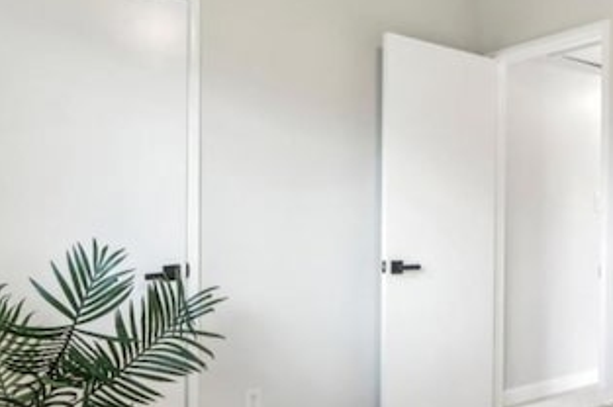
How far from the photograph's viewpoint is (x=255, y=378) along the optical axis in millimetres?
3021

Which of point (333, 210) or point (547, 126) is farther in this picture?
point (547, 126)

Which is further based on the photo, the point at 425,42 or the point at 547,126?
the point at 547,126

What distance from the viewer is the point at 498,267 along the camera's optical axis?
3602 millimetres

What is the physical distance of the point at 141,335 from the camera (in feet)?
6.93

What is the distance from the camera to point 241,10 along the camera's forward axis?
9.86 feet

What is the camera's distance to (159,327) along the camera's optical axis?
2098 millimetres

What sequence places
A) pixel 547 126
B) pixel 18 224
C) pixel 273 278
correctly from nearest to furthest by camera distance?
pixel 18 224
pixel 273 278
pixel 547 126

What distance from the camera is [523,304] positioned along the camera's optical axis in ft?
12.9

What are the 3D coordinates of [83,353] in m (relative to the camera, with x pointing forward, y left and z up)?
(2.02, 0.60, -0.41)

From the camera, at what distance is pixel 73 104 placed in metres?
2.64

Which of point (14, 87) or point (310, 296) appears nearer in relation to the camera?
point (14, 87)

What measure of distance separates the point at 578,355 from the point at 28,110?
3.45 meters

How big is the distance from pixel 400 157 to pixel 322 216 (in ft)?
1.51

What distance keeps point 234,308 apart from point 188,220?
0.42 metres

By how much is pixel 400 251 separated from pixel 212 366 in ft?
3.20

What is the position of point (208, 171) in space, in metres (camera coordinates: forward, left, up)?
(2.91, 0.38, 0.13)

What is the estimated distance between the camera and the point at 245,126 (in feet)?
9.84

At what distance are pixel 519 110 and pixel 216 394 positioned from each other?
240cm

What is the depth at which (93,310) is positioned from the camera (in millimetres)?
2095

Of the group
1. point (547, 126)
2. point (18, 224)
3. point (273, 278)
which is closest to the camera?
point (18, 224)

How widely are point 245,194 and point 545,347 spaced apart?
2.22 m

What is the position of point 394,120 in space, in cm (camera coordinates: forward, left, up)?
(322, -42, 39)
